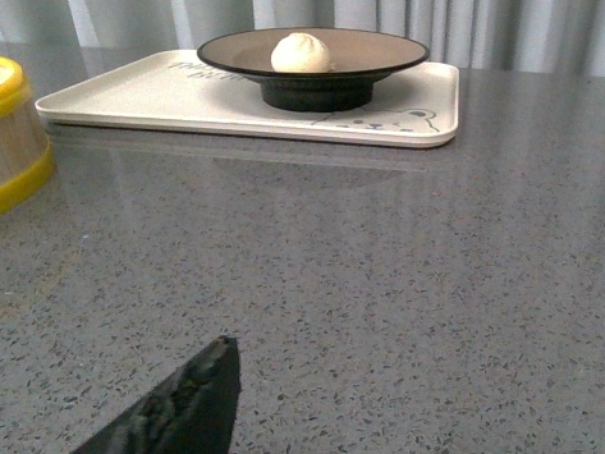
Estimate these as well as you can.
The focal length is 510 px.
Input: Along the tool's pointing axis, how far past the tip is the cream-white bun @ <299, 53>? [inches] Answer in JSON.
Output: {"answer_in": 16.9}
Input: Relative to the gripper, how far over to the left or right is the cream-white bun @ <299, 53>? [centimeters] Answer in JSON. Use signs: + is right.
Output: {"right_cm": -8.5}
